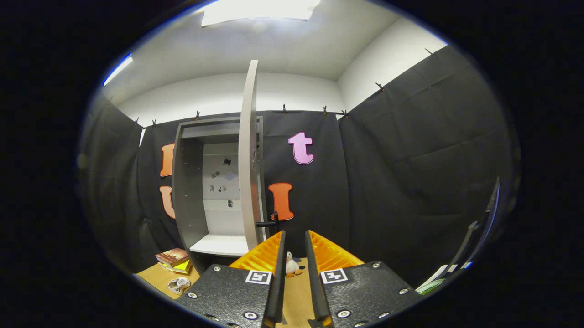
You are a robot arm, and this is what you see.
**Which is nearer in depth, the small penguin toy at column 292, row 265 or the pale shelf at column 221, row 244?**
the pale shelf

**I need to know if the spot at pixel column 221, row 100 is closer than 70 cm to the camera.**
nope

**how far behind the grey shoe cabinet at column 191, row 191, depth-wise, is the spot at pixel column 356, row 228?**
approximately 37.9 cm

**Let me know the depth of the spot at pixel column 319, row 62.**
approximately 141.6 cm

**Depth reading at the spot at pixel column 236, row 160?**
approximately 79.2 cm

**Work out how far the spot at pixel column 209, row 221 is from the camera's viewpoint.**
approximately 68.4 cm

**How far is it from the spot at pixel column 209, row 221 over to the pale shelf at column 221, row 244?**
approximately 21.4 cm

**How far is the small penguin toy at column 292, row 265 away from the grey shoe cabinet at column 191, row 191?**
approximately 66.7 cm

